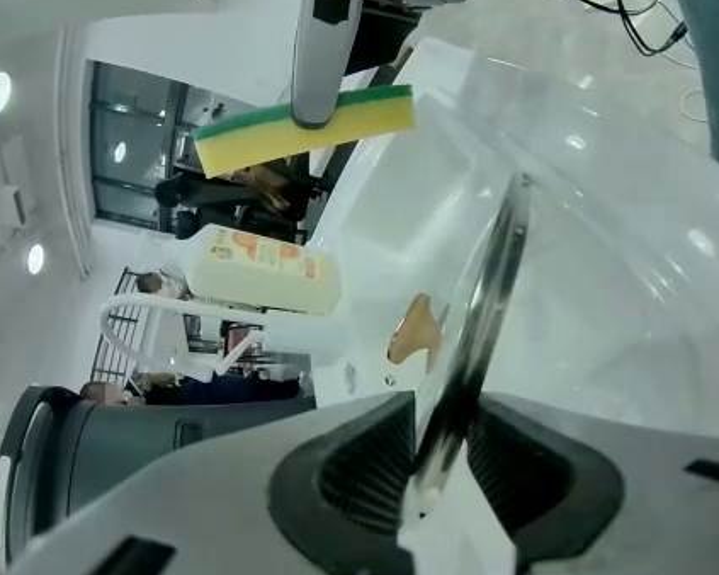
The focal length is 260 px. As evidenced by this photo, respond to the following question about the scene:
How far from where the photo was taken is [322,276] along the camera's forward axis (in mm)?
410

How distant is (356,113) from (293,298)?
1.016 ft

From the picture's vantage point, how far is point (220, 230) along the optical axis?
37.9 cm

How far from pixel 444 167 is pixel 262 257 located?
315 millimetres

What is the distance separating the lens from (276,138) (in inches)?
5.56

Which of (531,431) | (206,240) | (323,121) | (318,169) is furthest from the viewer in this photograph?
(318,169)

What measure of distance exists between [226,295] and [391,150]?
326 millimetres

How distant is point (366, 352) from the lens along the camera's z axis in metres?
0.351

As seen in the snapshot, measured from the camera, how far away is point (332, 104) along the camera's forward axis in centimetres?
12.6

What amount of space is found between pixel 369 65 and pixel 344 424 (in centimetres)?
23.1

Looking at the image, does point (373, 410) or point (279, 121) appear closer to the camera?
point (373, 410)

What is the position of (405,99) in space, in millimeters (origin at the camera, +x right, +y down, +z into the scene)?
(24, -123, 141)

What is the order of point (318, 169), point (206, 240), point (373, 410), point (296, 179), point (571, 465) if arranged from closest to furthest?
point (571, 465) < point (373, 410) < point (206, 240) < point (318, 169) < point (296, 179)

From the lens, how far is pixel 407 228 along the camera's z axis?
0.464 metres

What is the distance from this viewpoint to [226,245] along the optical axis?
14.34 inches

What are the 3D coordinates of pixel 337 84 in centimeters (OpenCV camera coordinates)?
(-1.8, -10.9, 11.8)

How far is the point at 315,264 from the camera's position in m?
0.421

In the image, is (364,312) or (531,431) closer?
(531,431)

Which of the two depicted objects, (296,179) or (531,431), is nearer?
(531,431)

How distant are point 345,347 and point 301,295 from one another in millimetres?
106

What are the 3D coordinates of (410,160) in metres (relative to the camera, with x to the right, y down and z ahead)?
(0.074, -0.203, 0.374)

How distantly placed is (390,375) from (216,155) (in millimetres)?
297

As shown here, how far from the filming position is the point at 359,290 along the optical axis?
413mm
